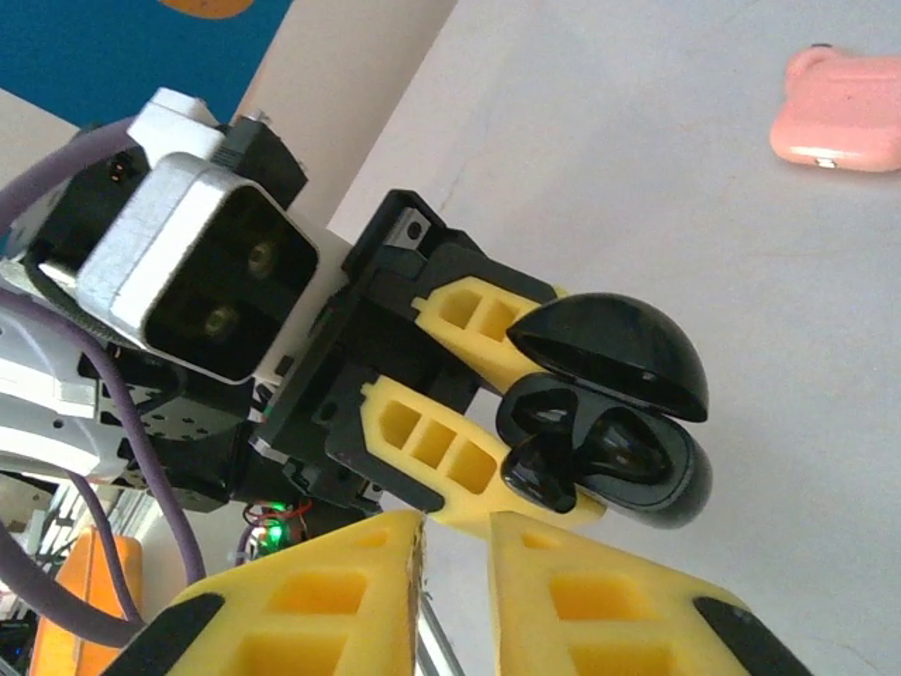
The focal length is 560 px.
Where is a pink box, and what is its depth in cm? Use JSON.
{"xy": [841, 107], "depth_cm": 21.6}
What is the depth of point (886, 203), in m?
0.21
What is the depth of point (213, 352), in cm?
12.2
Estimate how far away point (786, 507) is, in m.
0.20
